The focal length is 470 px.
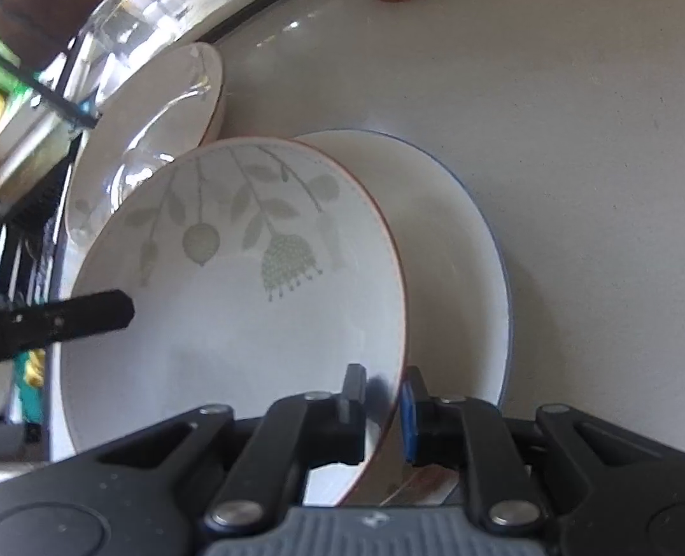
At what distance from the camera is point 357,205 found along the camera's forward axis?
16.5cm

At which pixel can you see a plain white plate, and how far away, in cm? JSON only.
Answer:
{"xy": [453, 266], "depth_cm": 17.4}

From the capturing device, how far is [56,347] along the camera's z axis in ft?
1.194

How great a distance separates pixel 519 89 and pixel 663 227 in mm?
105

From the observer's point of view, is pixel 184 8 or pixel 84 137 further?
pixel 84 137

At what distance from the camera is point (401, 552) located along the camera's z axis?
49mm

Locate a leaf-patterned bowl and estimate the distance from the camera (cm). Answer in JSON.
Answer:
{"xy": [237, 304], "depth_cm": 20.8}

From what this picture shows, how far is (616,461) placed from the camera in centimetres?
6.9

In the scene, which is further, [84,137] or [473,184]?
[84,137]

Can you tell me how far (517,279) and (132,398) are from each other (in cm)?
18.0

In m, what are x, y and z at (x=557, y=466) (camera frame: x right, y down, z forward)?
(0.037, 0.034, 0.072)

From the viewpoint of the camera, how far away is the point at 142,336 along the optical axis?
0.210 meters

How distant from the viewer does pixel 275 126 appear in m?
0.302

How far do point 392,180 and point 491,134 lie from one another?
0.209ft

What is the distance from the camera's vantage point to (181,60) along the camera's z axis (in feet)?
1.142

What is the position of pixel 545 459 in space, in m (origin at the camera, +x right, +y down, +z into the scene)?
(0.038, 0.035, 0.078)

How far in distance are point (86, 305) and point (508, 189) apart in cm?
19.8

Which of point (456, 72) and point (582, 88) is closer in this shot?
point (582, 88)

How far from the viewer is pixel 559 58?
214mm
